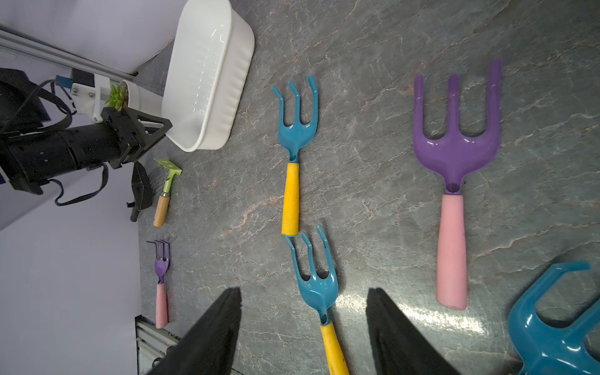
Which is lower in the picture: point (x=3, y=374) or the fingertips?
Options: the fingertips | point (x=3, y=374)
point (x=3, y=374)
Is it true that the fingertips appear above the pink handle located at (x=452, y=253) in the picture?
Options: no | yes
no
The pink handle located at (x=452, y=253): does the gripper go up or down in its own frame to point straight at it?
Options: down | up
down
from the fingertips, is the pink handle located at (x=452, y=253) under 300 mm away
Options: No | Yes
Yes
